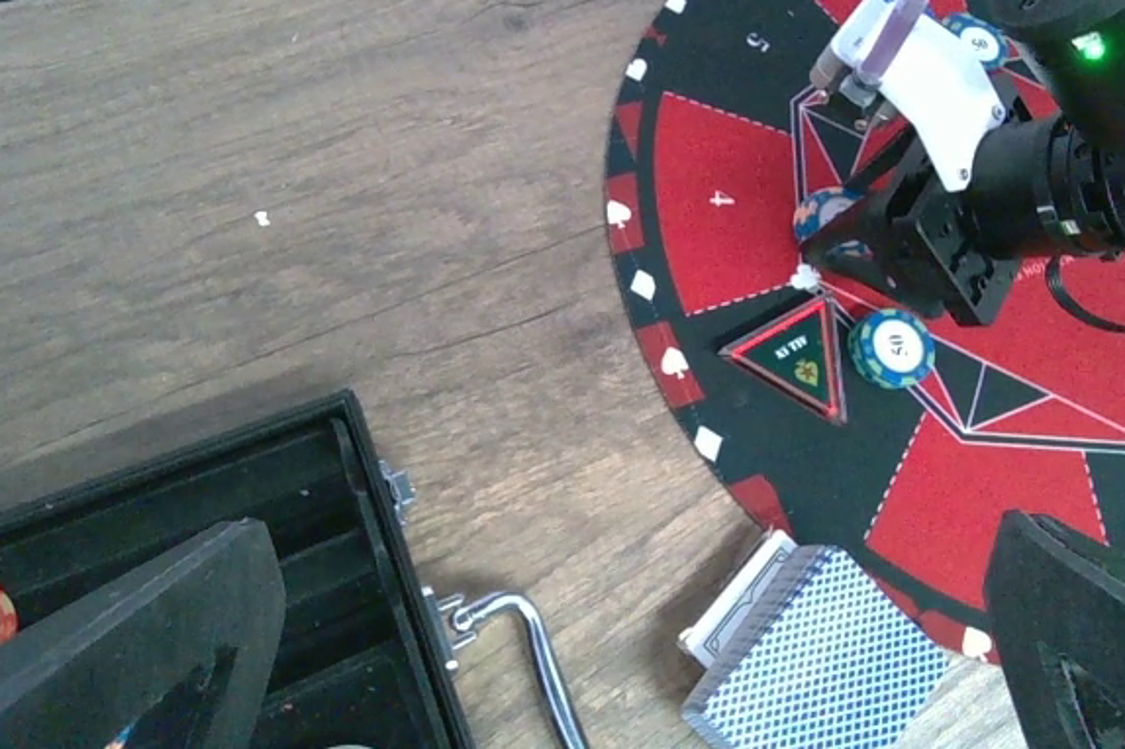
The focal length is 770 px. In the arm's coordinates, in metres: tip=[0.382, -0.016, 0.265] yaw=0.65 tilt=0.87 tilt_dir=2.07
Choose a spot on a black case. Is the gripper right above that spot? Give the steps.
Black case: at (361, 679)
Spot straight below the gripper: (536, 610)
Offset right in the image ~ -0.066 m
Offset up in the image ~ -0.024 m
Image right, in the arm's axes = (cos(yaw), sin(yaw)) = (cos(0.65), sin(0.65)) = (0.796, 0.605)
Image up, in the arm's axes = (-sin(yaw), cos(yaw)) = (-0.605, 0.796)
Move = offset right * image right + offset up * image up = -0.066 * (0.796, 0.605) + (-0.024) * (-0.605, 0.796) = (-0.038, -0.059) m
Target = tip + move = (0.382, -0.016) + (-0.038, -0.059) = (0.344, -0.075) m
Length of the move = sqrt((-0.038)**2 + (-0.059)**2) = 0.070 m
Lined up (within 0.02 m)? 0.070 >= 0.02, so no
